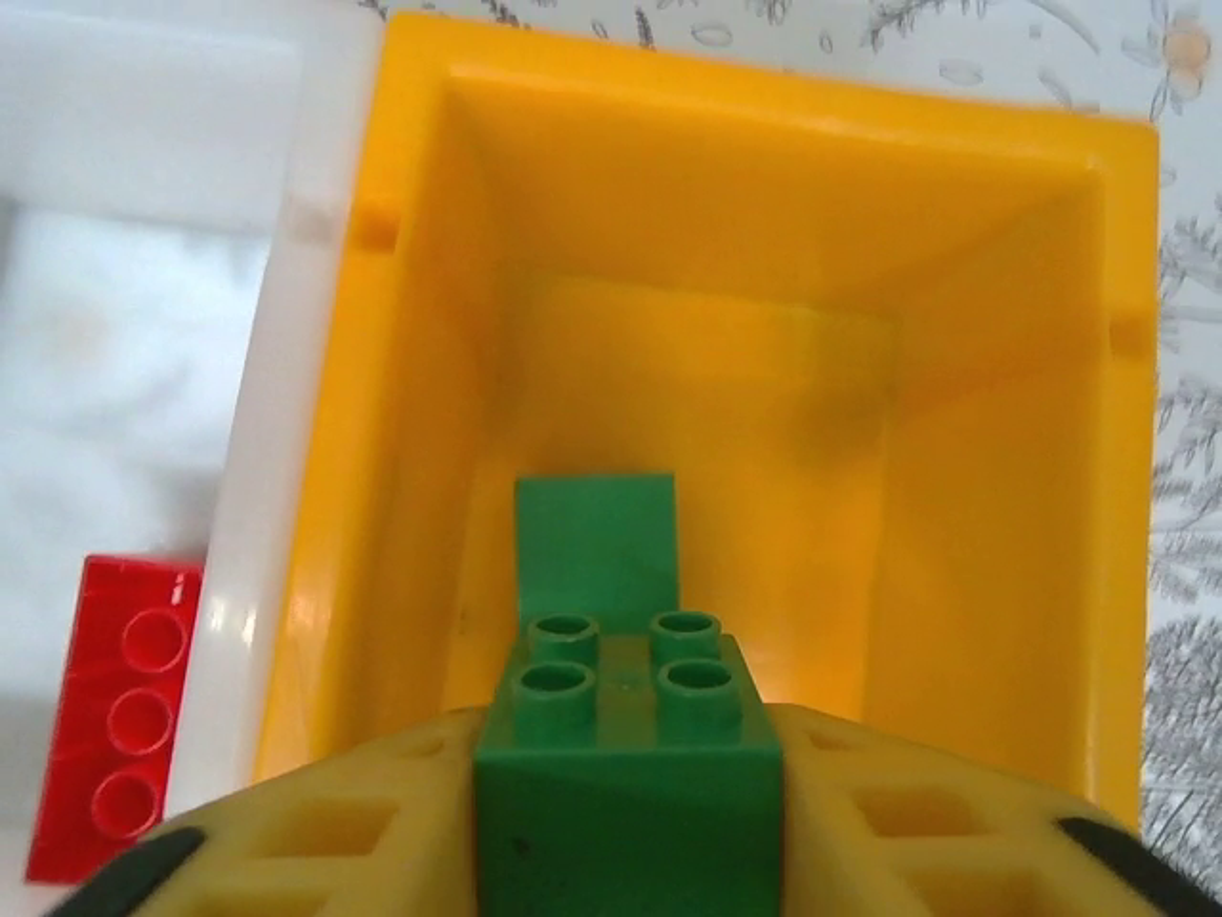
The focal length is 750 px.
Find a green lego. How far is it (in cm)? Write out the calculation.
Pixel: (631, 767)
Opposite edges: (476, 764), (779, 764)
Apparent size = 779 - 476 = 303 px
True size: about 3.0 cm
Depth = focal length * true size / apparent size = 750 * 3.0 / 303 = 7.4 cm
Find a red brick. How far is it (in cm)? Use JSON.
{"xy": [125, 726], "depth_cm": 14.9}
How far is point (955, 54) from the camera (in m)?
0.198
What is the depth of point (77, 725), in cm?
14.8
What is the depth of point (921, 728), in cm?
15.0
